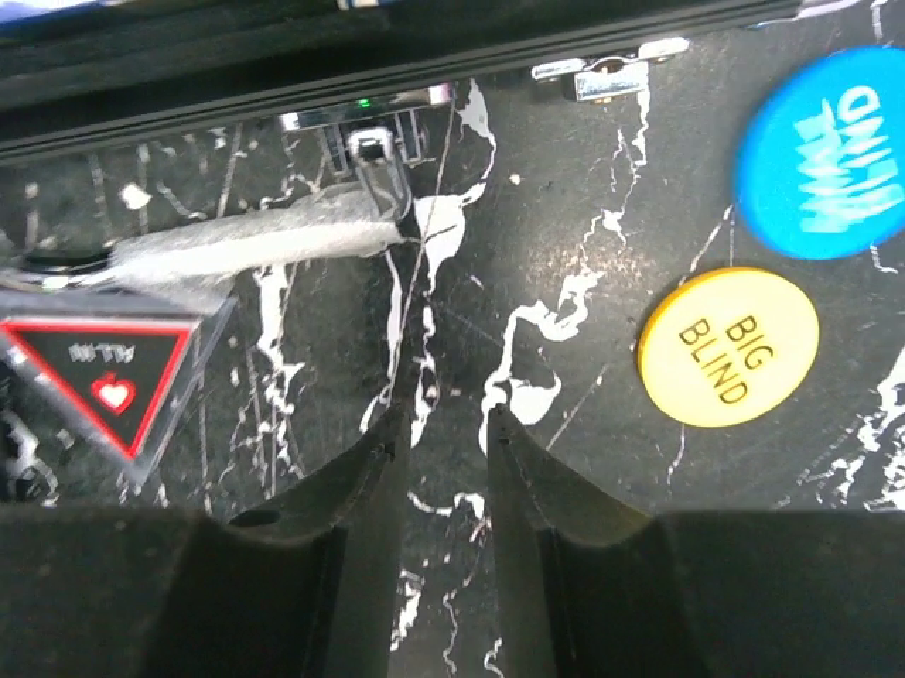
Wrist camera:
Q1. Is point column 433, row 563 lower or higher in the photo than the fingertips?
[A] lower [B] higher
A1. [A]

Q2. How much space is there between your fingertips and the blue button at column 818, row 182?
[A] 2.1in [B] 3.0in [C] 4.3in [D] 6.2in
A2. [C]

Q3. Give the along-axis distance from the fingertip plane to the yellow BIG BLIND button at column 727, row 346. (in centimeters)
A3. 2.1cm

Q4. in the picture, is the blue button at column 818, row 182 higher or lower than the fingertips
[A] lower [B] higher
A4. [B]

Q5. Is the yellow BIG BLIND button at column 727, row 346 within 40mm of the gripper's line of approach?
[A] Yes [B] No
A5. [B]

